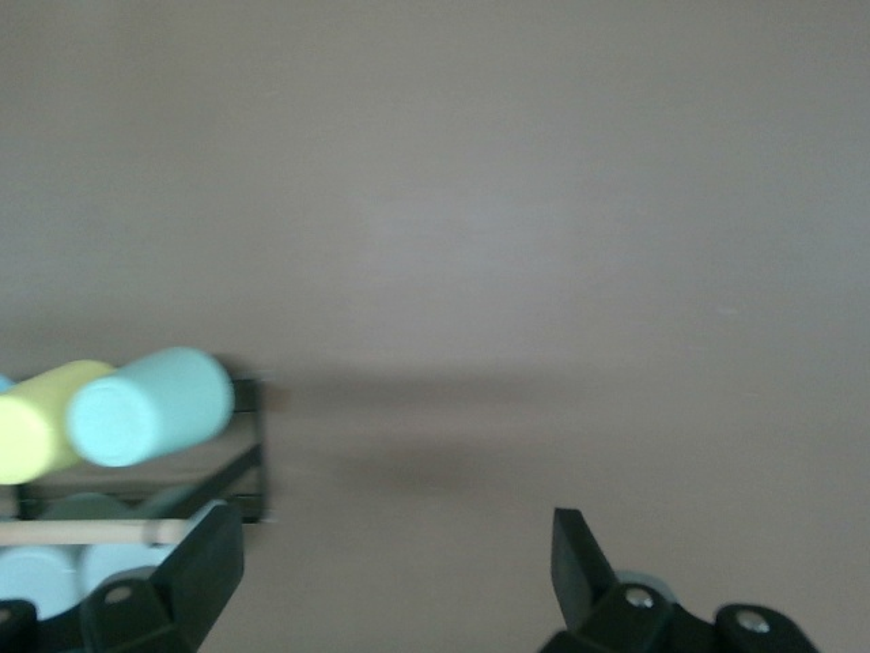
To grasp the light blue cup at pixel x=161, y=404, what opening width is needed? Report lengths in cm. Around 6.5 cm.
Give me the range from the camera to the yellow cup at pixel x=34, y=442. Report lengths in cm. Around 31.6 cm.
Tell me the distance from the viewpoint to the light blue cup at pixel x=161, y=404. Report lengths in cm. Around 34.1 cm.
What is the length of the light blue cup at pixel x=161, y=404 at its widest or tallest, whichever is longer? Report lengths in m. Around 0.112 m.
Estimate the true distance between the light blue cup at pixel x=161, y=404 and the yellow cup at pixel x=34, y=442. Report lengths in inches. Around 2.8 in.
